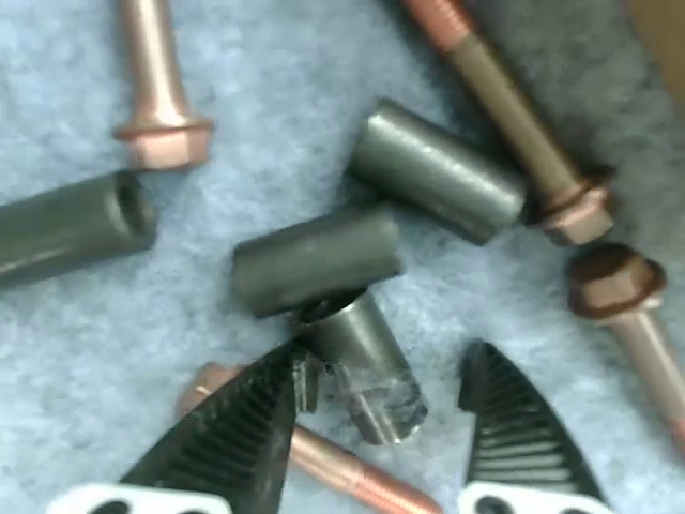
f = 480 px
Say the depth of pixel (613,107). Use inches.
I'd estimate 4.0 inches.

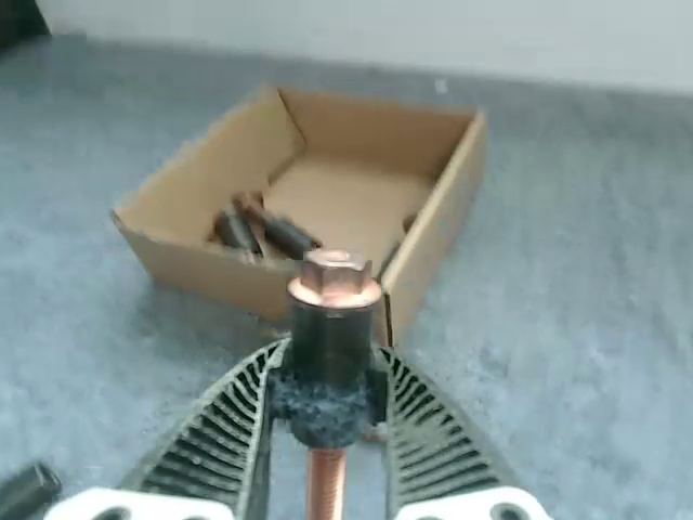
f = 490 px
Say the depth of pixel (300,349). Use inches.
I'd estimate 4.2 inches.

